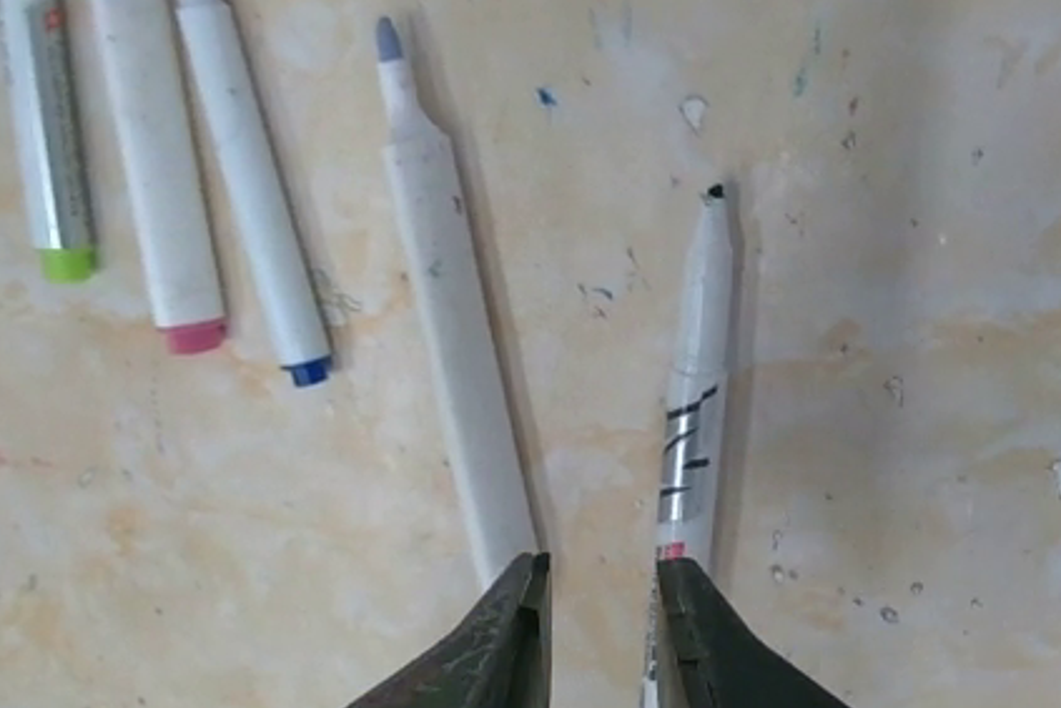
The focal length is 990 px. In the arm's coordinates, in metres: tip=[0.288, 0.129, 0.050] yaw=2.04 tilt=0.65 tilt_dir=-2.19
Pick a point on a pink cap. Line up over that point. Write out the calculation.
Pink cap: at (189, 340)
Spot straight below the gripper: (669, 498)
Offset right in the image ≈ -0.100 m
Offset up in the image ≈ 0.023 m
Image right, in the arm's axes = (cos(yaw), sin(yaw)) = (cos(2.04), sin(2.04)) = (-0.452, 0.892)
Image up, in the arm's axes = (-sin(yaw), cos(yaw)) = (-0.892, -0.452)
Move = offset right × image right + offset up × image up = -0.100 × (-0.452, 0.892) + 0.023 × (-0.892, -0.452) = (0.025, -0.100) m
Goal = tip + move = (0.288, 0.129) + (0.025, -0.100) = (0.313, 0.029) m
Length of the move = √(0.025² + (-0.100)²) = 0.103 m
Lined up to begin with (within 0.02 m)? 0.103 ≥ 0.02, so no
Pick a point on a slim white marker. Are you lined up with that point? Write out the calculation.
Slim white marker: at (417, 154)
Spot straight below the gripper: (669, 498)
Offset right in the image ≈ -0.045 m
Offset up in the image ≈ 0.060 m
Image right, in the arm's axes = (cos(yaw), sin(yaw)) = (cos(2.04), sin(2.04)) = (-0.452, 0.892)
Image up, in the arm's axes = (-sin(yaw), cos(yaw)) = (-0.892, -0.452)
Move = offset right × image right + offset up × image up = -0.045 × (-0.452, 0.892) + 0.060 × (-0.892, -0.452) = (-0.033, -0.067) m
Goal = tip + move = (0.288, 0.129) + (-0.033, -0.067) = (0.255, 0.062) m
Length of the move = √((-0.033)² + (-0.067)²) = 0.075 m
Lined up (within 0.02 m)? 0.075 ≥ 0.02, so no
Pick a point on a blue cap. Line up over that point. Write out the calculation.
Blue cap: at (312, 372)
Spot straight below the gripper: (669, 498)
Offset right in the image ≈ -0.073 m
Offset up in the image ≈ 0.018 m
Image right, in the arm's axes = (cos(yaw), sin(yaw)) = (cos(2.04), sin(2.04)) = (-0.452, 0.892)
Image up, in the arm's axes = (-sin(yaw), cos(yaw)) = (-0.892, -0.452)
Move = offset right × image right + offset up × image up = -0.073 × (-0.452, 0.892) + 0.018 × (-0.892, -0.452) = (0.017, -0.073) m
Goal = tip + move = (0.288, 0.129) + (0.017, -0.073) = (0.305, 0.056) m
Length of the move = √(0.017² + (-0.073)²) = 0.075 m
Lined up to begin with (within 0.02 m)? 0.075 ≥ 0.02, so no
